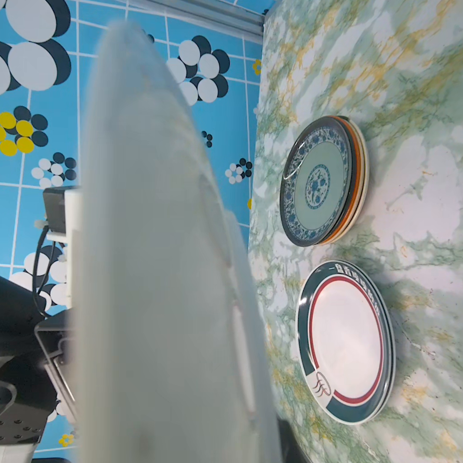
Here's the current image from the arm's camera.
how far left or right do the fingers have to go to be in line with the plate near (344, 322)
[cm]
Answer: right by 11.5 centimeters
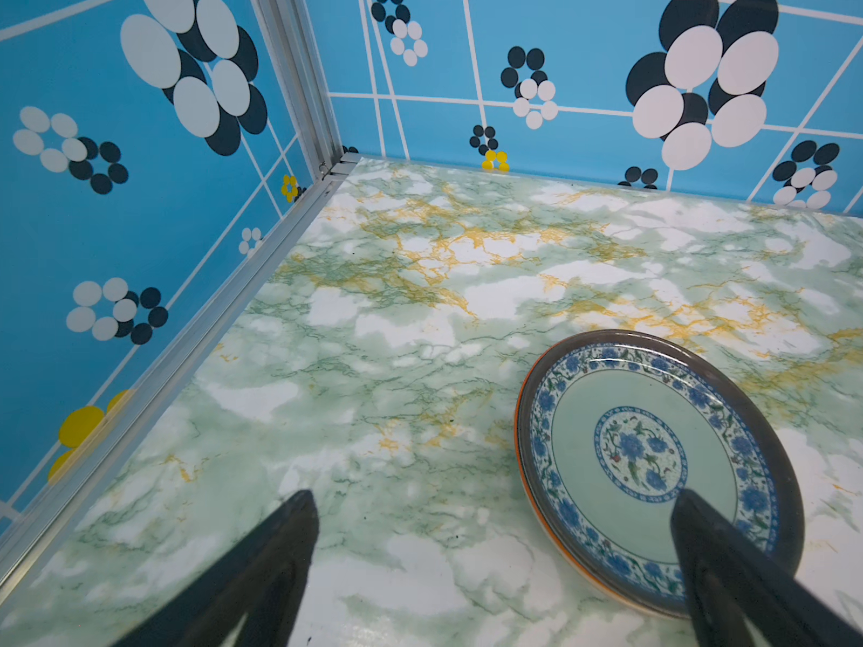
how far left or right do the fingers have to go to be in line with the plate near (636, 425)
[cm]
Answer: right by 9.3 centimeters
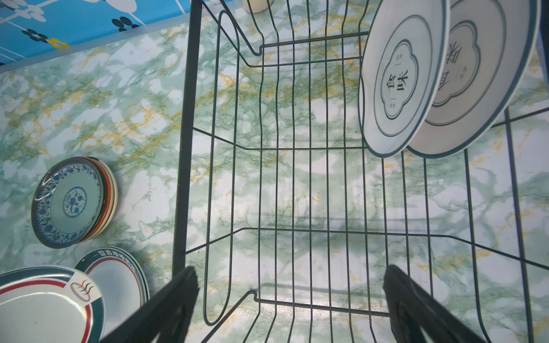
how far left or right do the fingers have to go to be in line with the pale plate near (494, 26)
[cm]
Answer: right by 17.1 centimeters
